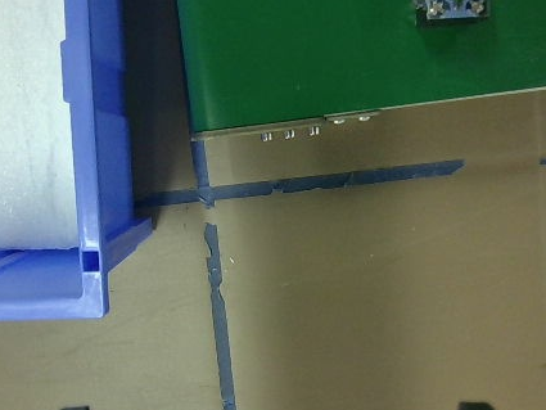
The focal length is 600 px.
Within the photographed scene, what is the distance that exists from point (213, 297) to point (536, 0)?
0.925 feet

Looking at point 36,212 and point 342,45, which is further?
point 36,212

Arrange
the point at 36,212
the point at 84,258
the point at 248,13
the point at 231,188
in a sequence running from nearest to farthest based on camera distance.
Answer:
the point at 84,258, the point at 248,13, the point at 36,212, the point at 231,188

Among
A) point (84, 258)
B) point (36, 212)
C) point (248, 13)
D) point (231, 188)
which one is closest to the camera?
point (84, 258)

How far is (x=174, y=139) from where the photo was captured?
1.406 ft

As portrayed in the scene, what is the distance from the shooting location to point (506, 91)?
1.164 ft

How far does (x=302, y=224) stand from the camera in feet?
1.43

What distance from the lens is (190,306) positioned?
440 millimetres

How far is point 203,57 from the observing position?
353mm

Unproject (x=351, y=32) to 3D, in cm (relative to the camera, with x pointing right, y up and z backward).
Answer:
(4.5, 10.0, -35.2)

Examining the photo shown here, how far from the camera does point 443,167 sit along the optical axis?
1.426 ft

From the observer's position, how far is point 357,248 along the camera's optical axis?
439mm

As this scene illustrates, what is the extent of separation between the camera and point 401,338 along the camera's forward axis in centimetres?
44.6

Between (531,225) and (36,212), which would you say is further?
(531,225)

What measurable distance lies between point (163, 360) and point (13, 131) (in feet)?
0.65

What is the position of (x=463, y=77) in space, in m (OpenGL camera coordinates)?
(0.109, 0.073, -0.354)

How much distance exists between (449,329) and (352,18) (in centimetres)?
23.5

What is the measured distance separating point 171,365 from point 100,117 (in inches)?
7.89

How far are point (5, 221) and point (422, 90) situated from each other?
0.28 meters

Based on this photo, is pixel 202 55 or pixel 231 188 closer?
pixel 202 55

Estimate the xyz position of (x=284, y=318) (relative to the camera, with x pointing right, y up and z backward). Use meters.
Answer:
(0.008, -0.084, -0.443)

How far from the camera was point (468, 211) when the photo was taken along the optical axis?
43.8 cm

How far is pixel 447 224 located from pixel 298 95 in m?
0.16
